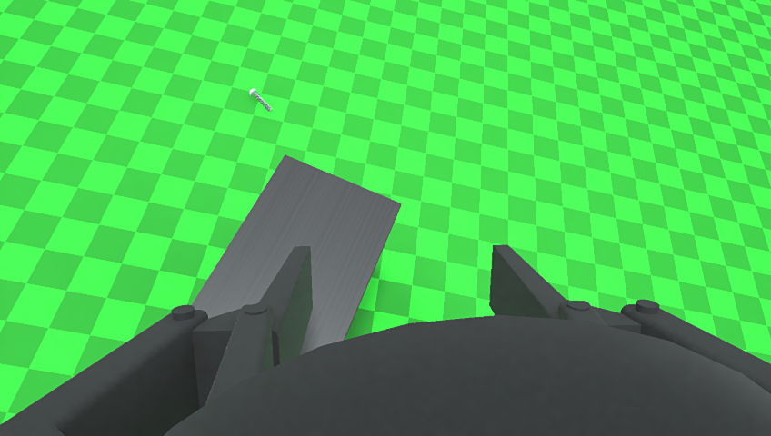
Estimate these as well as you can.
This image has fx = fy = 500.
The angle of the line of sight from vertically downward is 31 deg.
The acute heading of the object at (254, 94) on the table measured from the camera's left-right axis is 46 deg.
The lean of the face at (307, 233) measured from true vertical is 90 deg.
